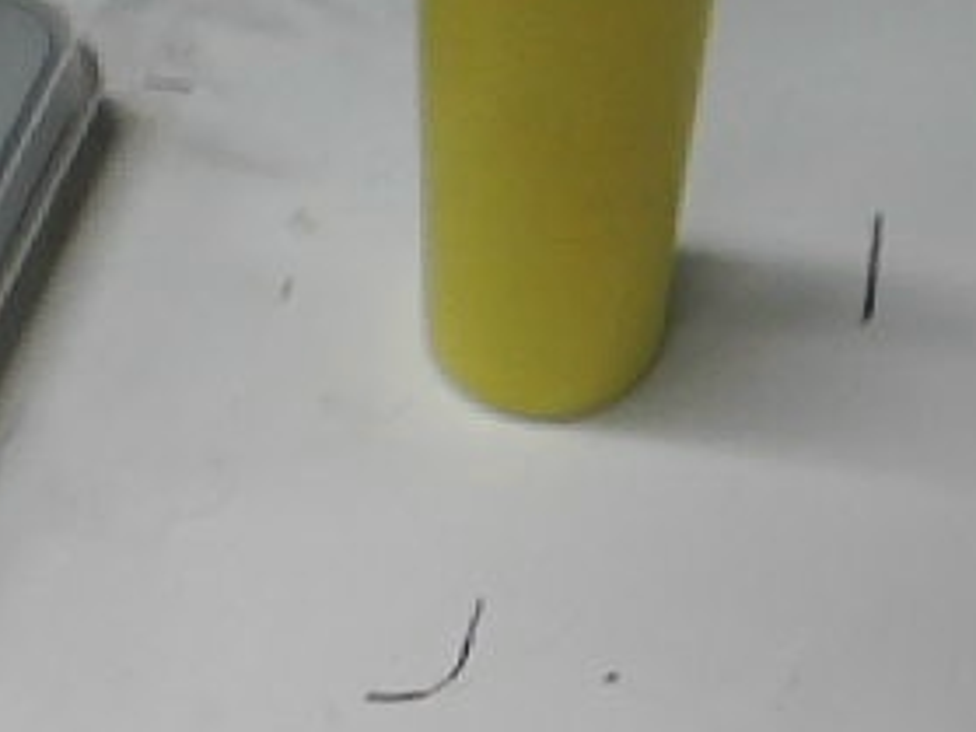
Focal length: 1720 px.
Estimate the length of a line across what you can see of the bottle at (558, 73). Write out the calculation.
True size ≈ 5.7 cm
Endpoints: (425, 73), (697, 73)
Size in pixels = 697 − 425 = 272 px
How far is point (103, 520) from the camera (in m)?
0.423
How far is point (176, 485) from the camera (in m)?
0.429
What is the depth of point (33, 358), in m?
0.451
